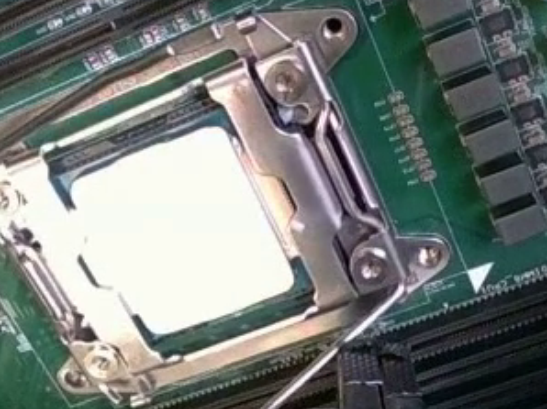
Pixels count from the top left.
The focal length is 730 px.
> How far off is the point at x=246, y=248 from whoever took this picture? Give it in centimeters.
About 15.8 centimetres.
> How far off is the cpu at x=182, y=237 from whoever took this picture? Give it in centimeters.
About 15.9 centimetres.
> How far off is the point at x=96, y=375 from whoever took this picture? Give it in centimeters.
About 17.7 centimetres.
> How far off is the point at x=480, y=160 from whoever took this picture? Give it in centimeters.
About 14.6 centimetres.
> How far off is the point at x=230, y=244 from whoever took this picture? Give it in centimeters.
About 15.8 centimetres.
